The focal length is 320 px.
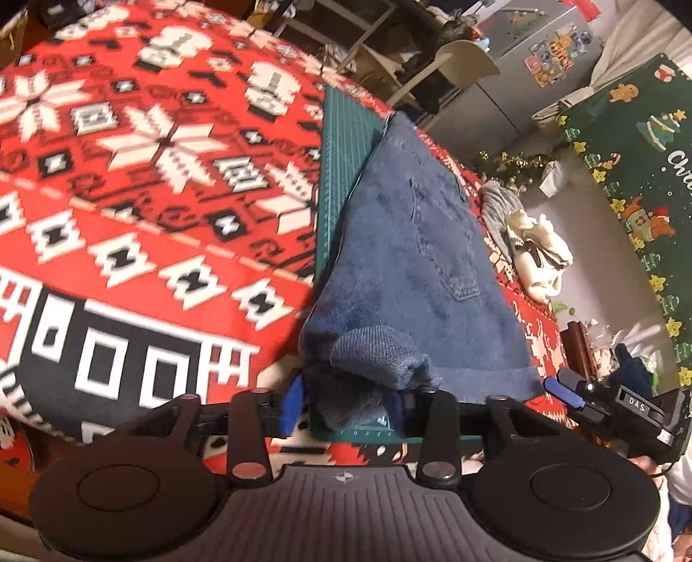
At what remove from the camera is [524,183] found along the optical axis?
1.451 metres

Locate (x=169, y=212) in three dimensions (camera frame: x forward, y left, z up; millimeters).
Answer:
(168, 106, 54)

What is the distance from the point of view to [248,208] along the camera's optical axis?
210mm

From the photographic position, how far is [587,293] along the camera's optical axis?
112.5 cm

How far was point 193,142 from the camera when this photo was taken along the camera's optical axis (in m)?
0.199

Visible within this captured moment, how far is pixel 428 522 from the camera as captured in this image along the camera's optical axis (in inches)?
1.82

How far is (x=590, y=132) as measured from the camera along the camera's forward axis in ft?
3.364

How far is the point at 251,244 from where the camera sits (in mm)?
199

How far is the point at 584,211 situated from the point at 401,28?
1363mm

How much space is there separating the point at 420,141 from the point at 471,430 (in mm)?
392

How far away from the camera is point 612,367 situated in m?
0.793

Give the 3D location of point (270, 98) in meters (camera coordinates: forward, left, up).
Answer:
(0.287, 0.079, 0.217)

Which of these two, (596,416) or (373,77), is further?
(373,77)

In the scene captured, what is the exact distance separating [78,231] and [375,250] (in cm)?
20.3

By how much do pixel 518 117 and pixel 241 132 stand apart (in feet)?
5.992

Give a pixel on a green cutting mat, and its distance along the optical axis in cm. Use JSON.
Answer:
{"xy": [342, 142], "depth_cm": 32.8}

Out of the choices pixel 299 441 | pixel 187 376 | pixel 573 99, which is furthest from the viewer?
pixel 573 99

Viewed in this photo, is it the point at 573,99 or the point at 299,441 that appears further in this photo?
the point at 573,99
